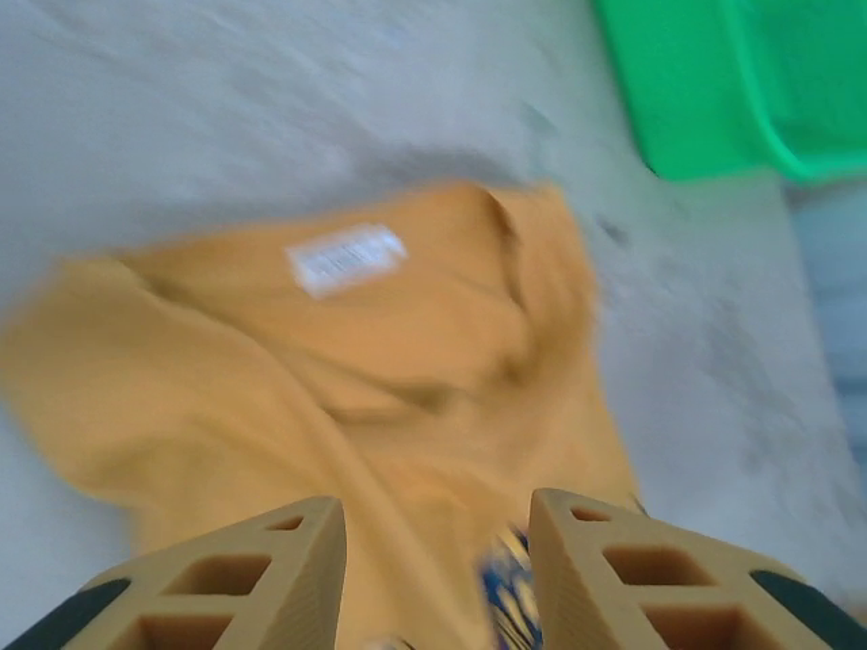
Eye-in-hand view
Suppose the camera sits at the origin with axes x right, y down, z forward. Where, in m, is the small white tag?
-0.034, -0.027, 0.223
